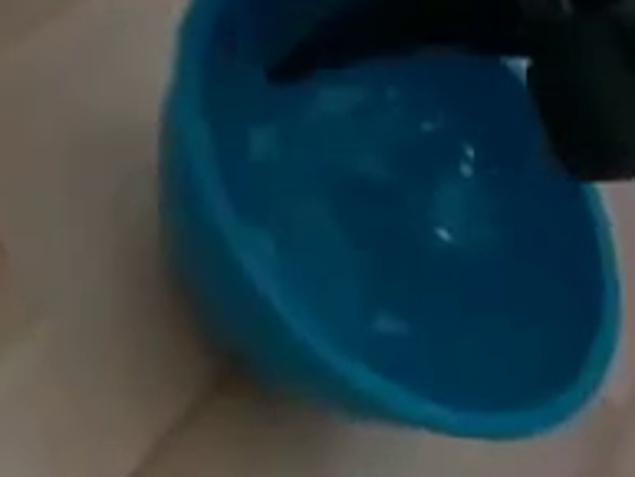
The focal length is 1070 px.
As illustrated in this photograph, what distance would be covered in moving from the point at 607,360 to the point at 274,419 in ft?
0.304

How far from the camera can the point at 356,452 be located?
1.103ft

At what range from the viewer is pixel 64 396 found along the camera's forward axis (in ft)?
0.912

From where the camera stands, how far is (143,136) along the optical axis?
0.341 metres

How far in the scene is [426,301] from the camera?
1.155 feet

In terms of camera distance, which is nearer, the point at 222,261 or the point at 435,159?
the point at 222,261

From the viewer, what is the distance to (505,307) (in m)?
0.343

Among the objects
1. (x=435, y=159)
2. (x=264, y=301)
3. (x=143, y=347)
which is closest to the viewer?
(x=264, y=301)

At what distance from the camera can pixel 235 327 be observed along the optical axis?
0.904 feet

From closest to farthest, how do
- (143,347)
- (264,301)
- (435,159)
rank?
(264,301)
(143,347)
(435,159)

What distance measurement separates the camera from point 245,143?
33.7 centimetres

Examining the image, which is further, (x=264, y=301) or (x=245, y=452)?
(x=245, y=452)

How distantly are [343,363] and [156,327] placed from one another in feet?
0.246

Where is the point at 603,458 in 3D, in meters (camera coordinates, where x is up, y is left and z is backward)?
(-0.081, -0.100, -0.411)

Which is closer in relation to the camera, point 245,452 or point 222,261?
point 222,261

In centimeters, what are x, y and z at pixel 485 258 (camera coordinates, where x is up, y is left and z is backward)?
(-0.7, -5.0, -35.3)

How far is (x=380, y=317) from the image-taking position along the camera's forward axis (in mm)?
352

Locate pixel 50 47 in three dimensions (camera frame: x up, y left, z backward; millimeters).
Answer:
(60, 84, -333)

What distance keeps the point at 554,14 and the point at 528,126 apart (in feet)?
0.283

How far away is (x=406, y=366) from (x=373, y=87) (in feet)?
0.288

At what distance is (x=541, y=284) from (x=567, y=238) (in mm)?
16

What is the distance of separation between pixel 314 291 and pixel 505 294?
0.186ft

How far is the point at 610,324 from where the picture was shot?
1.079ft
